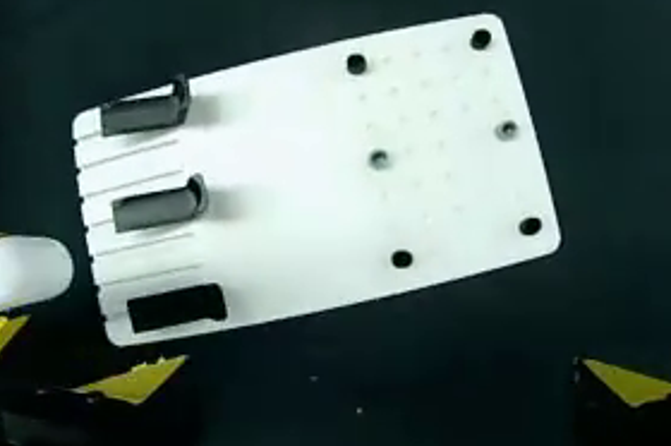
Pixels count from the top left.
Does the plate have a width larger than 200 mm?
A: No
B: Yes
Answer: A
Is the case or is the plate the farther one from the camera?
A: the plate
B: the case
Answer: A
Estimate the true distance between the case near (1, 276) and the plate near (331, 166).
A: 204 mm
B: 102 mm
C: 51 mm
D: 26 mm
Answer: A
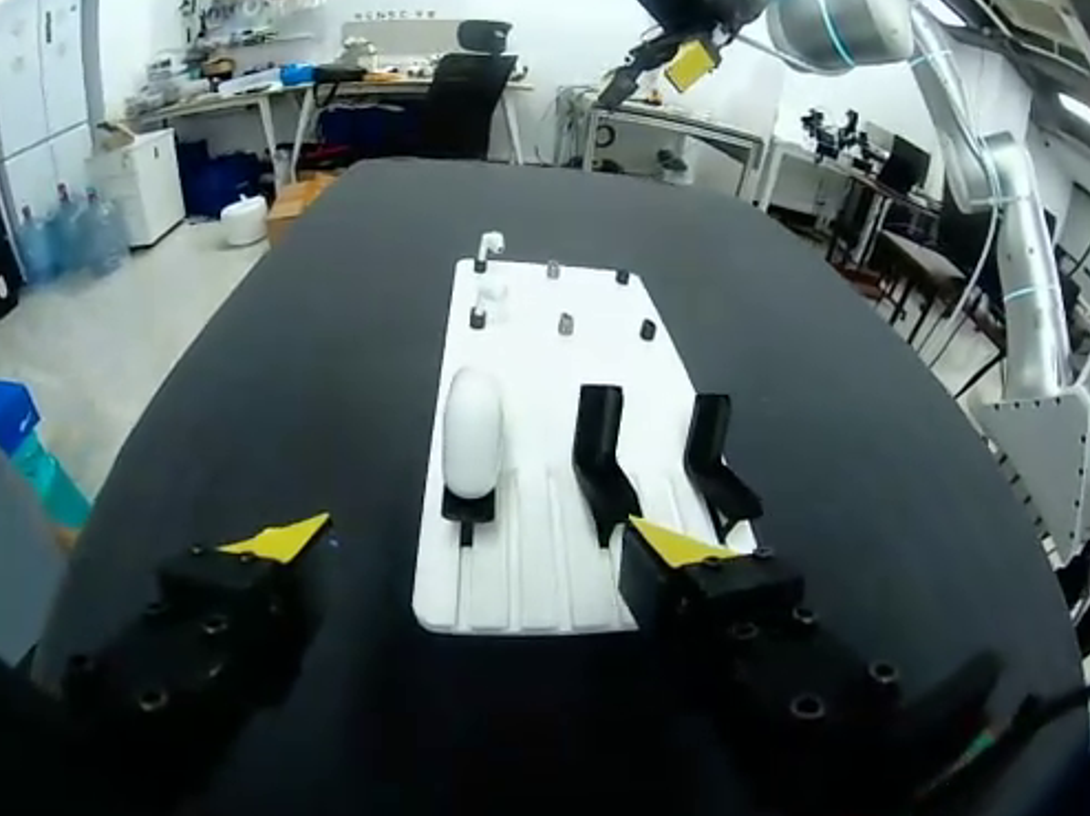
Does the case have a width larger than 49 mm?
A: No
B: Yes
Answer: A
